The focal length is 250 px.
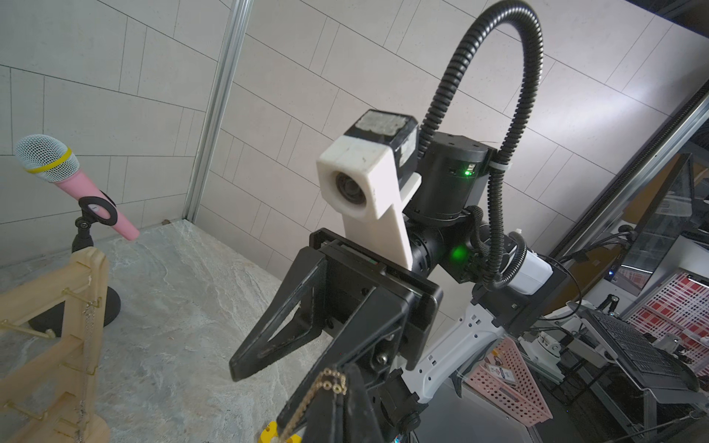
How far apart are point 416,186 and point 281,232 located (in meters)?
0.689

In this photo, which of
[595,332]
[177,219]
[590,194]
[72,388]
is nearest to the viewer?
[72,388]

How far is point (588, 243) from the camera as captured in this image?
1.892ft

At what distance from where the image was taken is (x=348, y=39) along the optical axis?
1.972ft

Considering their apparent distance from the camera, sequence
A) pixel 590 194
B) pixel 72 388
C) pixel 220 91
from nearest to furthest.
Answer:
pixel 72 388 < pixel 590 194 < pixel 220 91

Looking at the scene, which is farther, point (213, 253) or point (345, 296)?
point (213, 253)

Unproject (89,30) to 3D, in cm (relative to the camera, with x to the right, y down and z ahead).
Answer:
(-42.5, -31.7, 41.3)

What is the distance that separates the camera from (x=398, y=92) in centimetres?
61.0

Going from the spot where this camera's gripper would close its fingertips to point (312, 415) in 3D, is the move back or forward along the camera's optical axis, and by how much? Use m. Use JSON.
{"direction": "back", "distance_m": 0.028}

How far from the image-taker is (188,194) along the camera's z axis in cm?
79.6

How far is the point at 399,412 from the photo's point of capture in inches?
17.57

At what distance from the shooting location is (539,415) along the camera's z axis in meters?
0.711

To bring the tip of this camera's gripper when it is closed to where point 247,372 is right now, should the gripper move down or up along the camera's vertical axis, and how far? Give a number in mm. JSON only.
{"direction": "down", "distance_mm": 20}

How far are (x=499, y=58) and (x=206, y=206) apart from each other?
89.7 cm

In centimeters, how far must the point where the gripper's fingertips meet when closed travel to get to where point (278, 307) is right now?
6.3

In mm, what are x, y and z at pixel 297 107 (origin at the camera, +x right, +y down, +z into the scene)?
(-128, -317, 673)

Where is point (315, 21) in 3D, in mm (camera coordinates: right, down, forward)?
(-71, -484, 605)

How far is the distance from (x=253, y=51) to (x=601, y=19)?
30.60 inches

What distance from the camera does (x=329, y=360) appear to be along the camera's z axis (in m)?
0.130

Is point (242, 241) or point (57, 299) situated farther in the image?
point (242, 241)

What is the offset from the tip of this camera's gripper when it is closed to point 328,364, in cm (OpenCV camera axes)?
(-0.9, 1.5, 3.4)

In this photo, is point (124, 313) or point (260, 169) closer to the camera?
point (124, 313)

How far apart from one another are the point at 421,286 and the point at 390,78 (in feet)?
1.946

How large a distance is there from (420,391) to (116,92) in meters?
0.791

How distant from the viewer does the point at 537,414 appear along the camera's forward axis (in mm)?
712

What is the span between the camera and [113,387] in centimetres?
38.1

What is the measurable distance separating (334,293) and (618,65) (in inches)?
29.91
